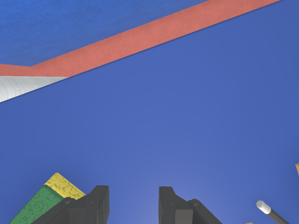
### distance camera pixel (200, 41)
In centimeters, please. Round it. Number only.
19

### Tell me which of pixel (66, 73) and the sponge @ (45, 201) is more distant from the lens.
pixel (66, 73)

